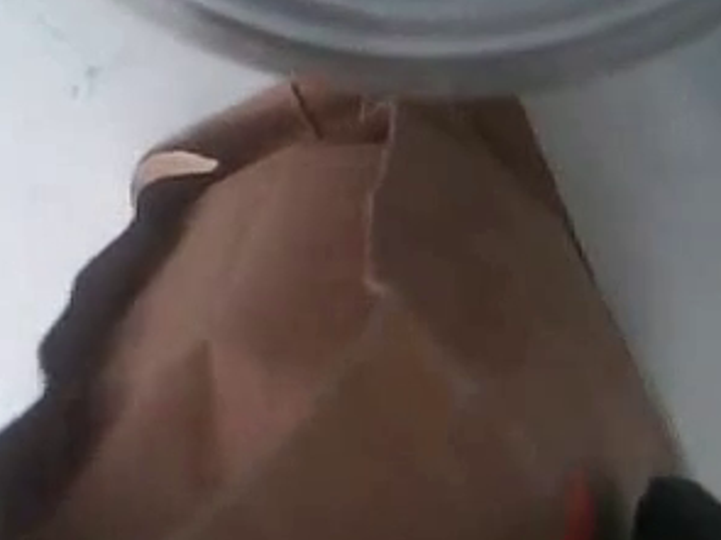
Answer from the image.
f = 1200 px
Query: Along the viewing direction, how far away is the spot at pixel column 631, row 277?
Result: About 21.6 centimetres.
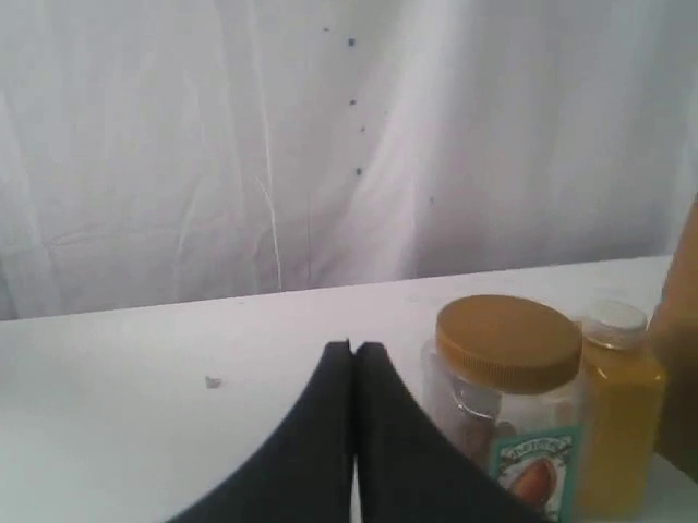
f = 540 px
Query: Along the viewing direction, how far away is the spot at pixel column 501, row 340?
Result: About 33.4 centimetres.
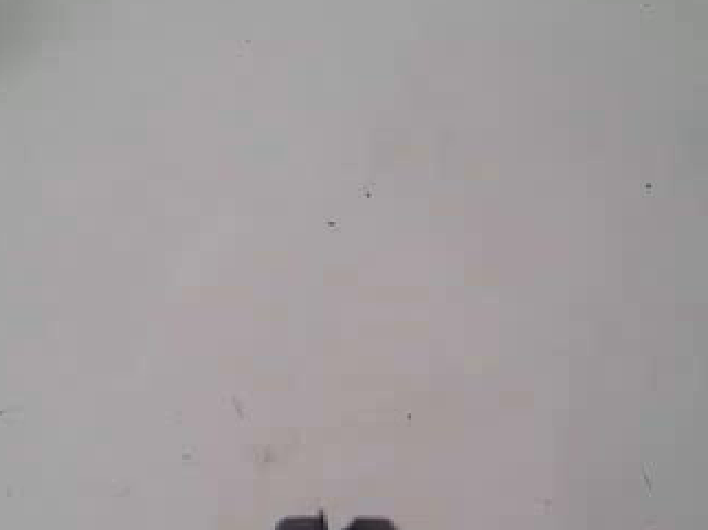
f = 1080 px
Query: Along the viewing direction, how far away is the spot at pixel column 447, row 484?
Result: About 25.4 centimetres.
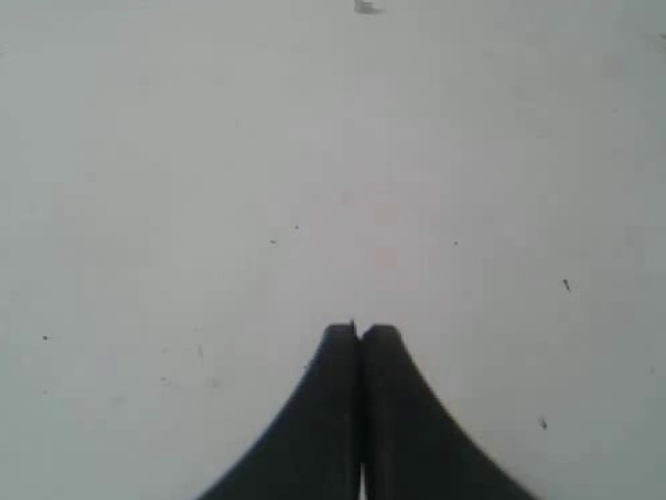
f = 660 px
Query: Along the viewing direction, how far away is the spot at pixel column 596, row 456?
Result: About 26.5 centimetres.
